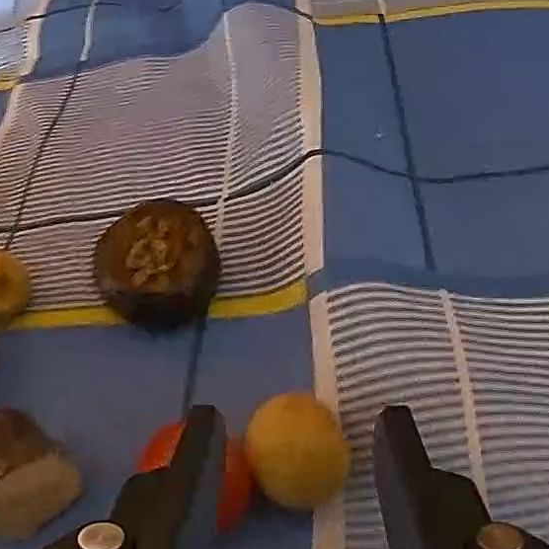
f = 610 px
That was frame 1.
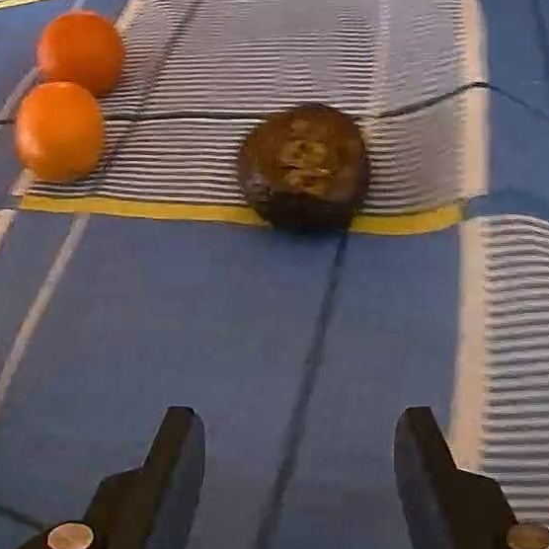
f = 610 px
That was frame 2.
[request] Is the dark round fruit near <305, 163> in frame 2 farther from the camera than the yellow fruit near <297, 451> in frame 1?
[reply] Yes.
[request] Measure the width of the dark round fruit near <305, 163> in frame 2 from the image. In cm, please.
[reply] 4.0 centimeters.
